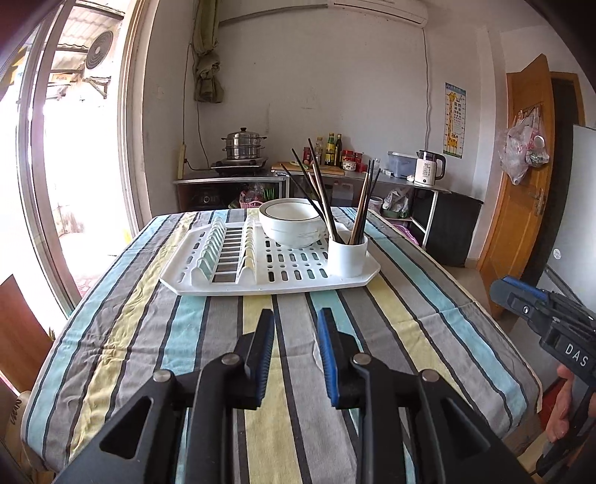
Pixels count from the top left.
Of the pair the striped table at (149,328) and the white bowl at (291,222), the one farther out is the white bowl.
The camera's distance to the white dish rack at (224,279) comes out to 37.0 cm.
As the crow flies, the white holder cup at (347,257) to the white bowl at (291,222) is 12.1 cm.
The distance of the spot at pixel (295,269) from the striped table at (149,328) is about 26.0 cm.
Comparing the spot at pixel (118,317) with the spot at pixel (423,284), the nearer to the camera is the spot at pixel (118,317).
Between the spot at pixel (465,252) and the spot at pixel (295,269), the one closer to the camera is the spot at pixel (295,269).
